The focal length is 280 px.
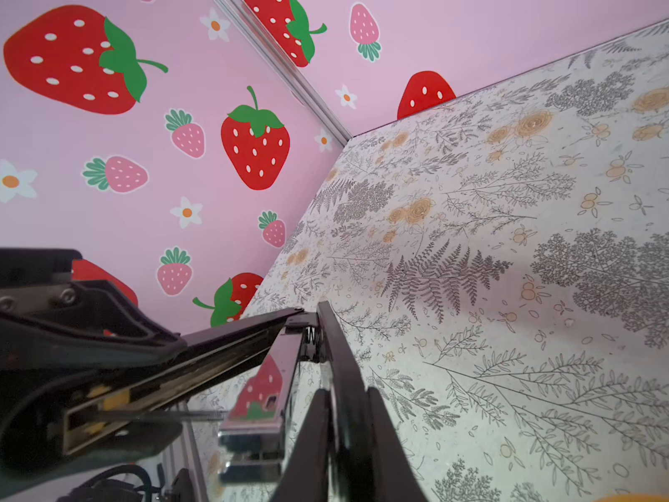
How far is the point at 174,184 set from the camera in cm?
61.9

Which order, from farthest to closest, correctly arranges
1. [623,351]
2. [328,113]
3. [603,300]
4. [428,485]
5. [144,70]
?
[328,113] → [144,70] → [428,485] → [603,300] → [623,351]

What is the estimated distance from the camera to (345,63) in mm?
614

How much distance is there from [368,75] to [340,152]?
24.8 cm

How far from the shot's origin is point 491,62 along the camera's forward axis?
1.457 ft

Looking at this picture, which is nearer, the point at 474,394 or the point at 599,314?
the point at 599,314

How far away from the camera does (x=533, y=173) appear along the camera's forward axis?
30.2cm

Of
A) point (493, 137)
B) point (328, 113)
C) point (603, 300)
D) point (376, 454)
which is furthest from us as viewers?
point (328, 113)

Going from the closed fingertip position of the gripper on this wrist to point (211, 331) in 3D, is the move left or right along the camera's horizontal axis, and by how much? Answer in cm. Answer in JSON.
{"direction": "left", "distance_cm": 6.2}

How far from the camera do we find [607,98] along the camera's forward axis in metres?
0.284

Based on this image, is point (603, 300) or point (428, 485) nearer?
point (603, 300)

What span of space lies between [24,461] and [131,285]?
0.589 metres

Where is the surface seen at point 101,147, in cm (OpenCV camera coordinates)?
(-43.9, -18.4, 55.0)

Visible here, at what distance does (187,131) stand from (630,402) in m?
0.755

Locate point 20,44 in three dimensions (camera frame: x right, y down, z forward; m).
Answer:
(-0.518, -0.321, 0.485)

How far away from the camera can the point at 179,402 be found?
120 mm

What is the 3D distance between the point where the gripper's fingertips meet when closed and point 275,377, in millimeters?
26

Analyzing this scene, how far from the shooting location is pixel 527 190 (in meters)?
0.297

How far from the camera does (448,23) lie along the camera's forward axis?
17.17 inches

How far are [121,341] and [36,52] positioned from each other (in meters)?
0.667

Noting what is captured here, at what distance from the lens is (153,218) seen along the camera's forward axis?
1.985 feet

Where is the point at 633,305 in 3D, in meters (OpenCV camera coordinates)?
(0.213, 0.036, 0.189)

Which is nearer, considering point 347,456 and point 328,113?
point 347,456

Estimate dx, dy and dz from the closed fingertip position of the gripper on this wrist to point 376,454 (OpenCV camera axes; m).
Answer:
(0.006, -0.004, -0.029)

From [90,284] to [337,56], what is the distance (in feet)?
2.098

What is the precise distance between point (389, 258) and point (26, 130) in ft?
2.094

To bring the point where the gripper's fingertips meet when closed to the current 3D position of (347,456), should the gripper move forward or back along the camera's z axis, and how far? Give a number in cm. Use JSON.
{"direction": "back", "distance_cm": 2.7}
